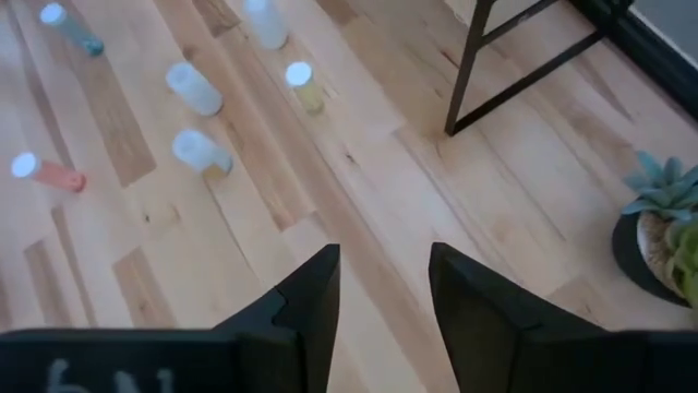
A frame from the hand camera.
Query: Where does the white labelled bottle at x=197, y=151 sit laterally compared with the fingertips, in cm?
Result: Left 16.0 centimetres.
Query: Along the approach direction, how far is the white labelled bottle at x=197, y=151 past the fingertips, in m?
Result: 0.236 metres.
